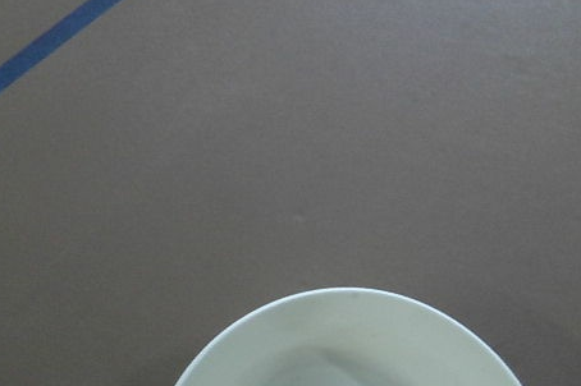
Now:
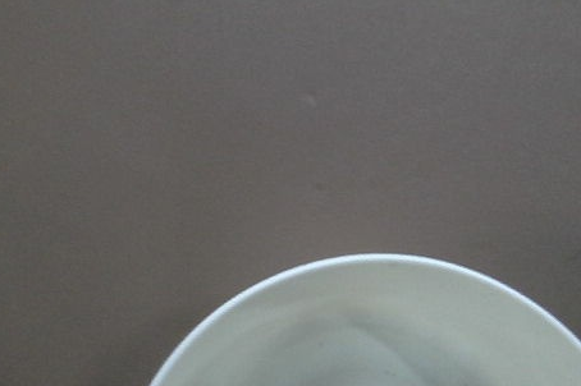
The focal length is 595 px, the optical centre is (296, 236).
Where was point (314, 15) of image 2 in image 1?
[302, 157]
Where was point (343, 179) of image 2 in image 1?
[321, 278]
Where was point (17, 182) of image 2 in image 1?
[61, 268]
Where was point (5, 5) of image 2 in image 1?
[66, 134]
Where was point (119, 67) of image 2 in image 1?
[152, 185]
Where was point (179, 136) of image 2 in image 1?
[195, 239]
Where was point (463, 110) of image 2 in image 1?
[413, 231]
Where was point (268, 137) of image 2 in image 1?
[264, 243]
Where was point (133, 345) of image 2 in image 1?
out of view
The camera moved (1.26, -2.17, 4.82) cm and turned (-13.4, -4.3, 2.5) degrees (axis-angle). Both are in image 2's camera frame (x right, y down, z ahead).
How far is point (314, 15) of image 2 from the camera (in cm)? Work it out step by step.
Same point in image 1: (302, 157)
Lens distortion: small
Corrected for the turn = (302, 157) rotated by (13.4, 4.3, -2.5) degrees = (342, 6)
Parallax in x = 342 - 314 = 28 px
Pixels from centre = 342 - 296 = 46 px
Depth = (focal length × move right - pixels from centre × move ahead) / parallax = (595 × 1.26 - 46 × 4.82) / 28 = (749.7 - 221.72) / 28 = 527.98 / 28 = 18.9 cm
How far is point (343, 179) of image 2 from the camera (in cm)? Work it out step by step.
Same point in image 1: (321, 278)
Lens distortion: small
Corrected for the turn = (321, 278) rotated by (13.4, 4.3, -2.5) degrees = (365, 136)
Parallax in y = 136 - 179 = -43 px
Pixels from centre = 136 - 236 = -100 px
Depth = (focal length × move down - pixels from centre × move ahead) / parallax = (595 × (-2.17) - (-100) × 4.82) / (-43) = (-1291.15 - (-482)) / (-43) = -809.15 / (-43) = 18.8 cm
